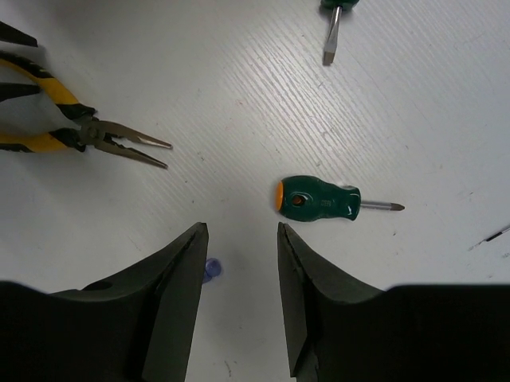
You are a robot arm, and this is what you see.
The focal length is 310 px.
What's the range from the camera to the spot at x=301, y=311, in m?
0.077 meters.
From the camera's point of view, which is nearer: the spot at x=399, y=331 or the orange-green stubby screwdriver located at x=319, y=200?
The spot at x=399, y=331.
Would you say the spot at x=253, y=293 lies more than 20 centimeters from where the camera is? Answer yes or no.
Yes.
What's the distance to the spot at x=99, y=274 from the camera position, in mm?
265 millimeters.
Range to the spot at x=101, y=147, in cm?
24.3 centimeters.
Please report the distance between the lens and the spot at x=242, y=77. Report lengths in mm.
237 millimeters.
